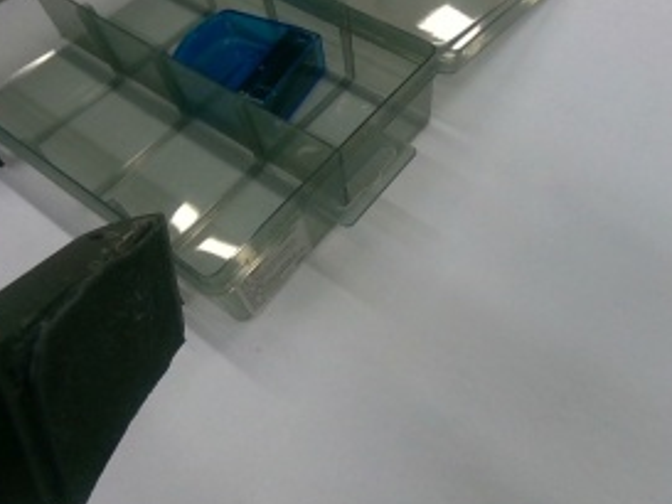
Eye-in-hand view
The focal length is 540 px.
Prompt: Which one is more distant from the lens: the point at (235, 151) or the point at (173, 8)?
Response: The farther one is the point at (173, 8).

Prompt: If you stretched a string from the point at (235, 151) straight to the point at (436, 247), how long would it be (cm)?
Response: Roughly 10.2 cm in a straight line.

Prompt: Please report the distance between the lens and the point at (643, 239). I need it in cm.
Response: About 19.9 cm.

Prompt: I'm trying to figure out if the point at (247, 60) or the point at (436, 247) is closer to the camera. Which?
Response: The point at (436, 247) sits closer.

